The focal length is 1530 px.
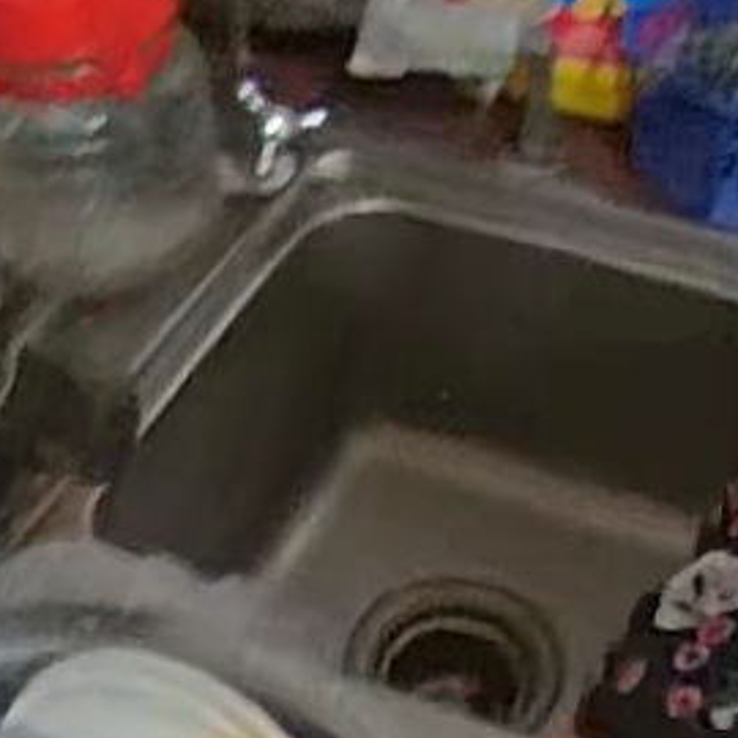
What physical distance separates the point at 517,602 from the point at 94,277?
0.30 m

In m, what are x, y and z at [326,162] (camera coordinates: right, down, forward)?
(-0.023, -0.112, 0.825)

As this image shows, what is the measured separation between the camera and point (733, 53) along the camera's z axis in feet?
2.29

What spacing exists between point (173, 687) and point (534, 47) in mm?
407

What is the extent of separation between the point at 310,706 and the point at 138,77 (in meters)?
0.29

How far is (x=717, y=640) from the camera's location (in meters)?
0.34

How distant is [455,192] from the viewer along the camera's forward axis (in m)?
0.82

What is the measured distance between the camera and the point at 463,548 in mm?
856

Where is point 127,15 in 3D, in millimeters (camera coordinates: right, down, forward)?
(-102, -149, 644)

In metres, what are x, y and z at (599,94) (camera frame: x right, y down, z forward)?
(0.126, -0.150, 0.828)

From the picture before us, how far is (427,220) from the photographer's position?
828 mm

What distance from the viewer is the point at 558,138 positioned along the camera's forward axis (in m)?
0.84

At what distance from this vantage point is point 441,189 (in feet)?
2.68

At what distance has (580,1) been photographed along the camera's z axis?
0.79 meters

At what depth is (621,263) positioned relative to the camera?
2.601 ft
